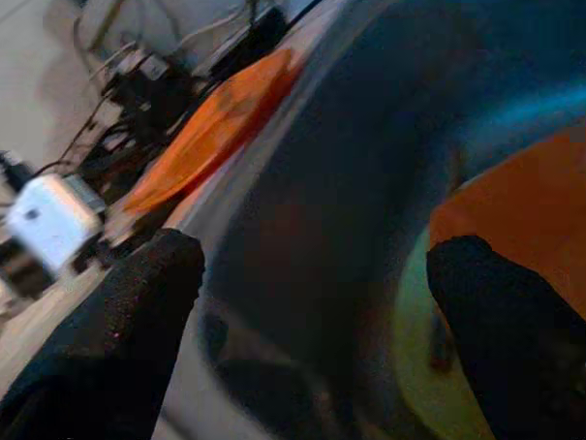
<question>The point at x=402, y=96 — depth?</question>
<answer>33.6 cm</answer>
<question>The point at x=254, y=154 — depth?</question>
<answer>28.2 cm</answer>
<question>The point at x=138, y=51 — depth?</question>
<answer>66.9 cm</answer>
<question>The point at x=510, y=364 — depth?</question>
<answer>6.8 cm</answer>
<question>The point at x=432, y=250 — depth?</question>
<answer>10.2 cm</answer>
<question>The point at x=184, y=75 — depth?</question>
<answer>69.4 cm</answer>
